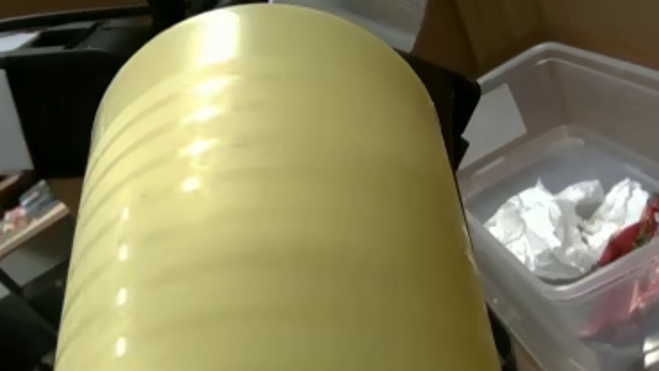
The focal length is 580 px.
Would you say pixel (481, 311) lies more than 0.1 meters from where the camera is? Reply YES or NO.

NO.

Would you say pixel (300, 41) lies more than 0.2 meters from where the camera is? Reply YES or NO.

NO.

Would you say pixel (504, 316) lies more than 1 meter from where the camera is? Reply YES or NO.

NO.

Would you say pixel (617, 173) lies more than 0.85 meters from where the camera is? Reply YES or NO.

NO.

